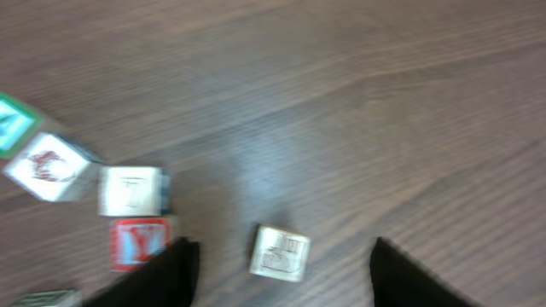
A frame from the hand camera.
the white cube at (281,246) width (real) (m) = 0.034
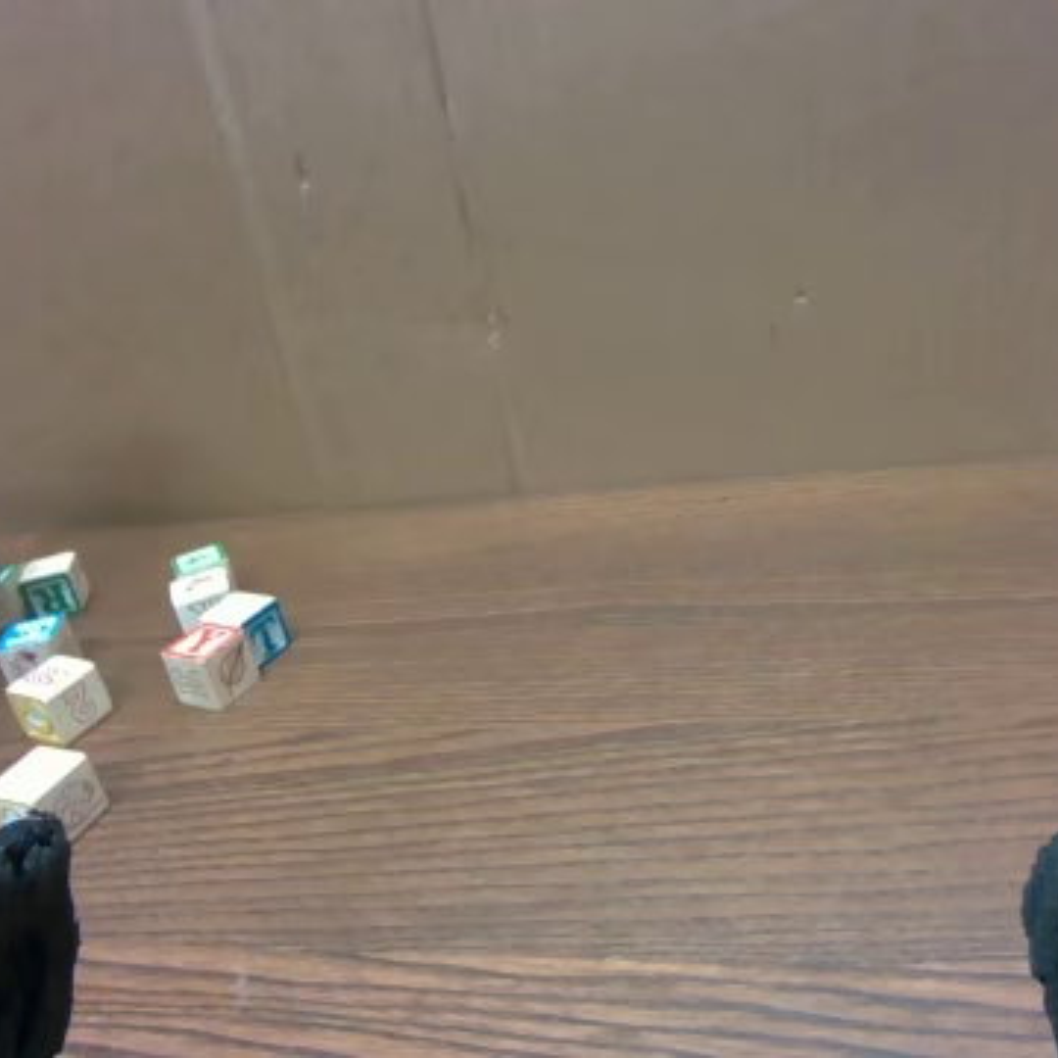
the owl cube at (207,659) width (real) (m) = 0.038
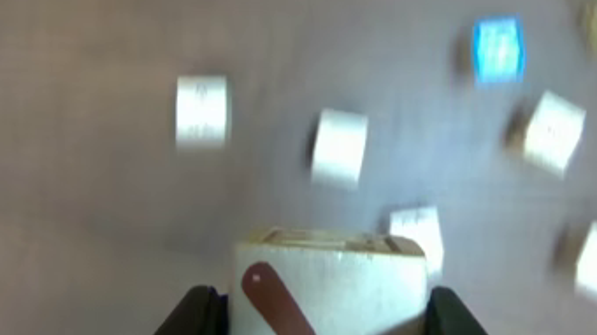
the blue-edged cube at (499,37) width (real) (m) = 0.032
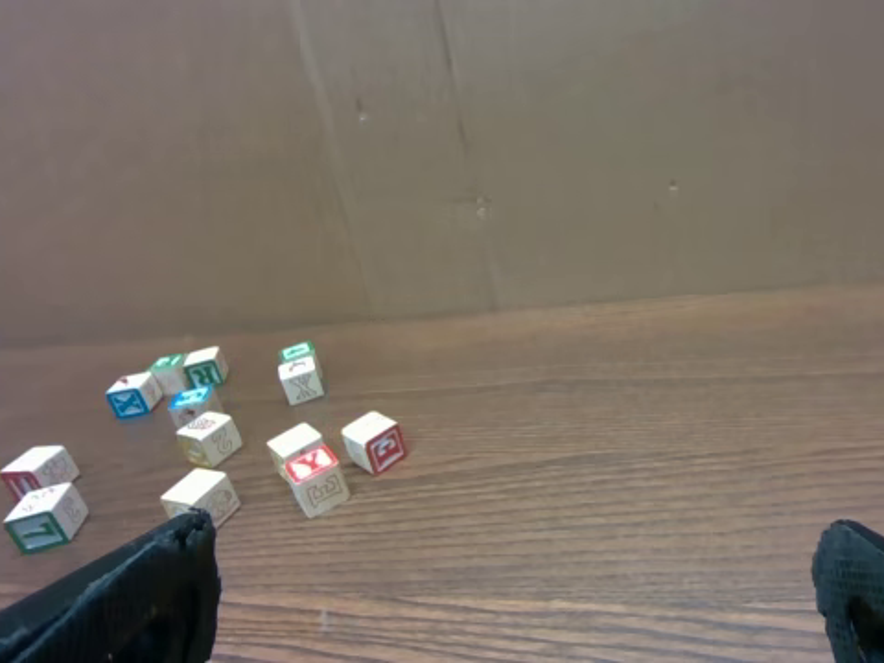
the pale cube at (374,441) width (real) (m) = 0.037
